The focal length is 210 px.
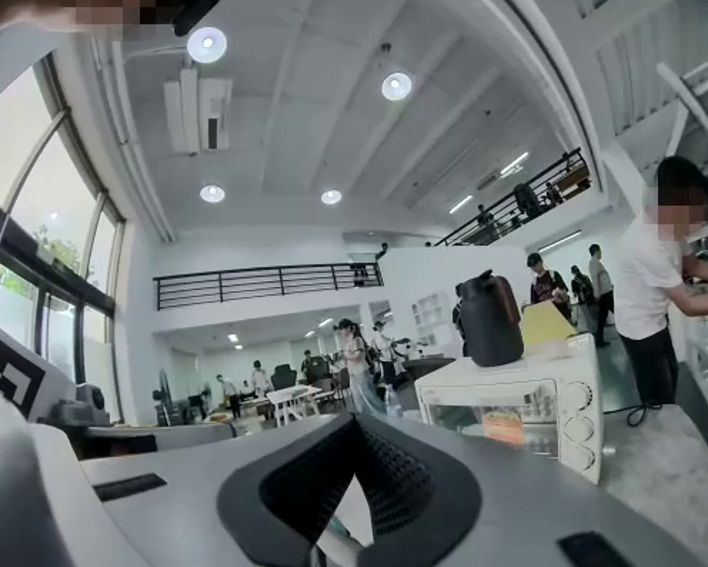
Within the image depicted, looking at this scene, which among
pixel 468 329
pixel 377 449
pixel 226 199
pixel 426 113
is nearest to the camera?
pixel 377 449

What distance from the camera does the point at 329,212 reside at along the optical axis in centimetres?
648.5

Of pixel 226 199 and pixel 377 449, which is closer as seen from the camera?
pixel 377 449

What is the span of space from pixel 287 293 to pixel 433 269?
141.22 inches

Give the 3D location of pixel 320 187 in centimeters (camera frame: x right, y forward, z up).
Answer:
(-100.0, 615.2, 286.3)

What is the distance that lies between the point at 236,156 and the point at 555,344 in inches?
230.84

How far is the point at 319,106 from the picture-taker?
3.794m

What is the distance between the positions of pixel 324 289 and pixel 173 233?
4.184m

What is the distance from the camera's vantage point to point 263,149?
4344mm

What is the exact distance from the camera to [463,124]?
4.542 m

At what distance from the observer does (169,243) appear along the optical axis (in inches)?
174.51

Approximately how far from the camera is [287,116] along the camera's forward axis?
12.590ft

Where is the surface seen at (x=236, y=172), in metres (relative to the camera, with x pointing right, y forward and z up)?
(-2.856, 4.628, 2.761)

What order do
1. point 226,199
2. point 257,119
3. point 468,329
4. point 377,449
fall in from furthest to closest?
point 226,199 > point 257,119 > point 468,329 > point 377,449

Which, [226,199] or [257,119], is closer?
[257,119]

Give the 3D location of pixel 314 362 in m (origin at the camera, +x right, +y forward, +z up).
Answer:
(-0.837, 4.284, -1.648)

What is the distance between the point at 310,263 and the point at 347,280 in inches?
44.98

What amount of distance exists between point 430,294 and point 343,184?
412.0 cm

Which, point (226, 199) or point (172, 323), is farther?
point (226, 199)

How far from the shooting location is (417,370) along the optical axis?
1230 millimetres

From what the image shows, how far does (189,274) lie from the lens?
14.286 ft

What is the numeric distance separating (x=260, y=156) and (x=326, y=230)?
8.910 feet

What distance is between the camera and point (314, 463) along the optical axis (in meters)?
0.068
